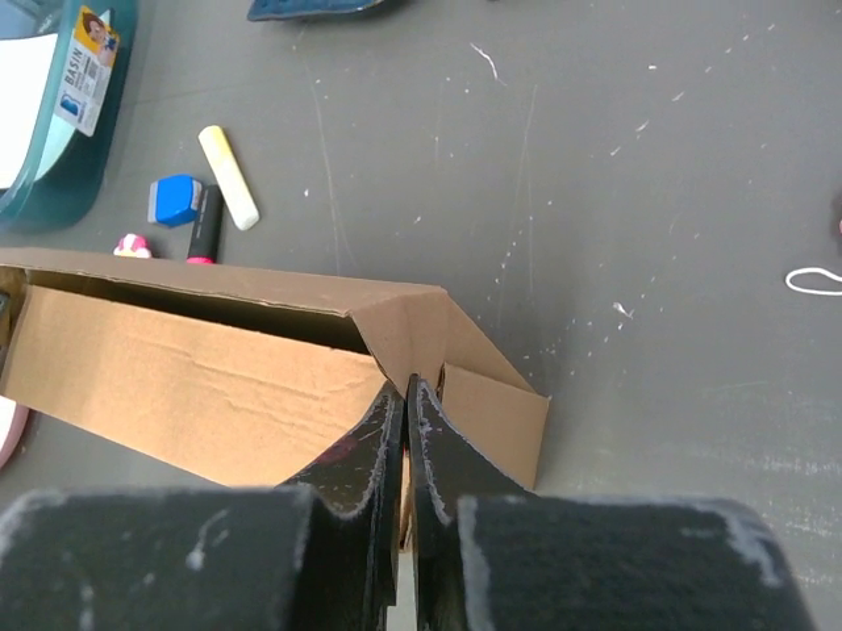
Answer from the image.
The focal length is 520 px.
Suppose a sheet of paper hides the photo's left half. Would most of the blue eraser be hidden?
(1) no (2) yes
2
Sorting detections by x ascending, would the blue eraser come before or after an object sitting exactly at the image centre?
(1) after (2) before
2
